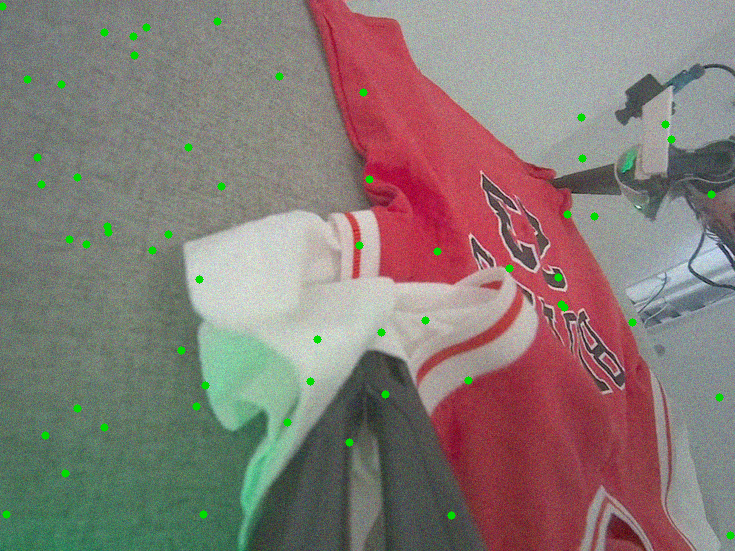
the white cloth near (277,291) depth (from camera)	9.1 centimeters
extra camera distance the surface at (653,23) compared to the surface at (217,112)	40.3 centimeters
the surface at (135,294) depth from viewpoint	8.5 centimeters
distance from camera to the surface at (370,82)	18.7 centimeters
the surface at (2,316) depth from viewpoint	6.8 centimeters
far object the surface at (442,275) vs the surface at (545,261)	The surface at (545,261)
